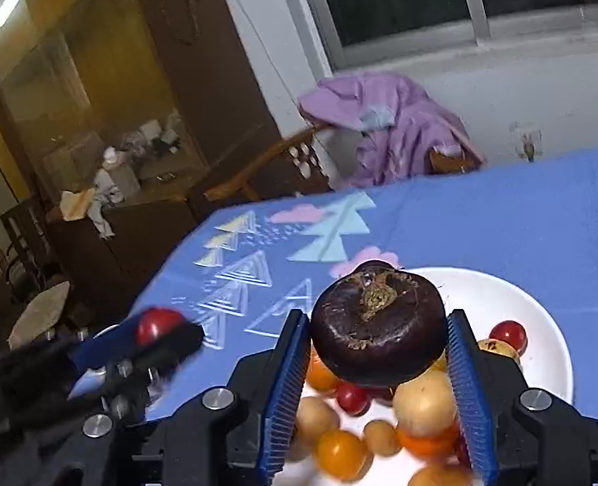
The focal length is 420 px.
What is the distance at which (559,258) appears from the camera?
35.2 cm

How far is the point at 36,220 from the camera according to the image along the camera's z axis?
165.7 centimetres

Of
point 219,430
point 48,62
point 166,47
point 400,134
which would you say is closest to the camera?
point 219,430

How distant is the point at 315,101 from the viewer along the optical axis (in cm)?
114.0

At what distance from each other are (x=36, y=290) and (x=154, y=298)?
1708 millimetres

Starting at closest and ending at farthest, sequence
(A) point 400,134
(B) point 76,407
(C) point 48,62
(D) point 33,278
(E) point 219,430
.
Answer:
(E) point 219,430 < (B) point 76,407 < (A) point 400,134 < (C) point 48,62 < (D) point 33,278

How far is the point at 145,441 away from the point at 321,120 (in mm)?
1144

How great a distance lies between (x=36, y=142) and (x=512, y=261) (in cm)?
204.6

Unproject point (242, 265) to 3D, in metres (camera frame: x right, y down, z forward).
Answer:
(-0.081, 0.033, 0.585)

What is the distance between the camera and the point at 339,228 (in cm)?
55.2

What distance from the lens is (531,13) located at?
1017mm

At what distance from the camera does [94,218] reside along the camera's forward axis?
4.704ft

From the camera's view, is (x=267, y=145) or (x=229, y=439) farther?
(x=267, y=145)

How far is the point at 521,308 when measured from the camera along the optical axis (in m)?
0.302

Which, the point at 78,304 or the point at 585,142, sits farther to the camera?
the point at 78,304

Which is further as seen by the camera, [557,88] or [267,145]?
[267,145]

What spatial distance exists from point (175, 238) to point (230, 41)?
69.3cm

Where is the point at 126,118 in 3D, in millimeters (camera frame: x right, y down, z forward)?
(-723, -485, 1551)

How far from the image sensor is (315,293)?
1.556 ft

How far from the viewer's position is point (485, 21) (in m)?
1.092

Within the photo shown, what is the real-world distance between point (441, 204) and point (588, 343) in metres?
0.267

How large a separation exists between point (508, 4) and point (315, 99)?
0.699 m

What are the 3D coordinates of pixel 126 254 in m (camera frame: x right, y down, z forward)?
(-0.652, 0.050, 1.475)
